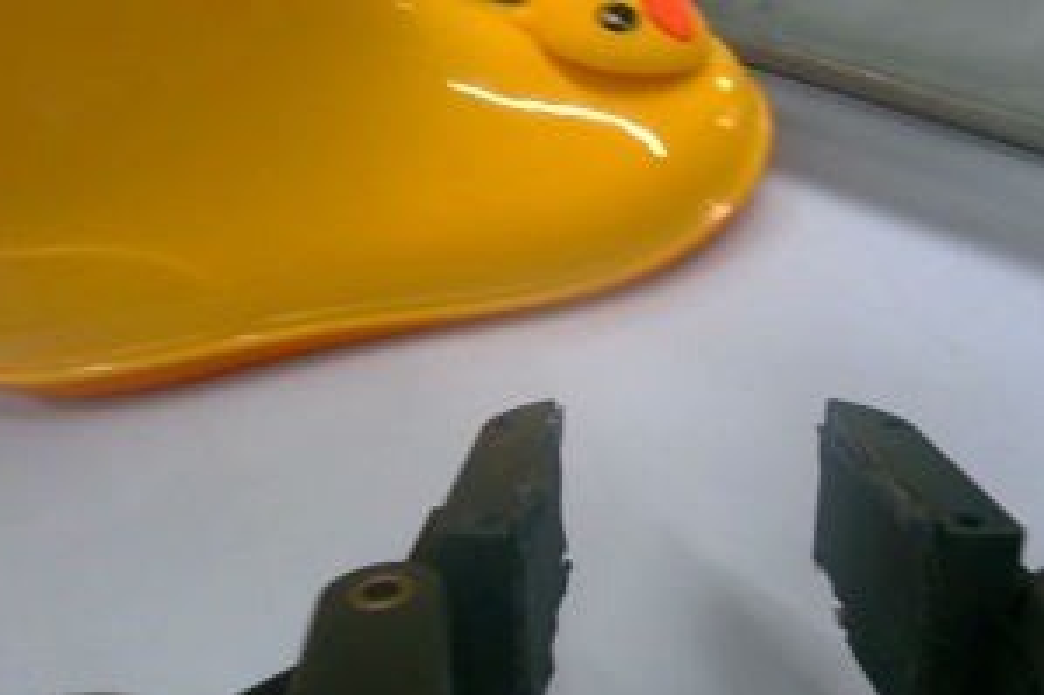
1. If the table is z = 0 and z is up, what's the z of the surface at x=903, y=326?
0.0 centimeters
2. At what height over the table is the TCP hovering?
3.5 centimeters
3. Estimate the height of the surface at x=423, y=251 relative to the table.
2.2 centimeters
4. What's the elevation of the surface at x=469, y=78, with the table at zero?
4.8 centimeters
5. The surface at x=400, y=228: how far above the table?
2.7 centimeters
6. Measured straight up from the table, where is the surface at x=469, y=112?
4.3 centimeters
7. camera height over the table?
12.8 centimeters
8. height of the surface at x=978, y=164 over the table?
0.0 centimeters
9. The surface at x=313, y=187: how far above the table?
3.8 centimeters
